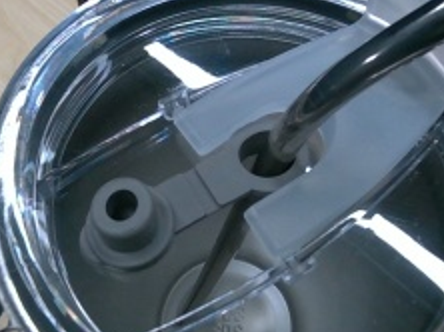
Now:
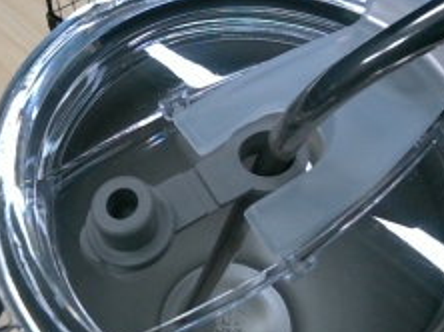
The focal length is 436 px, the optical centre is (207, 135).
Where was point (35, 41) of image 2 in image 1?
[52, 3]
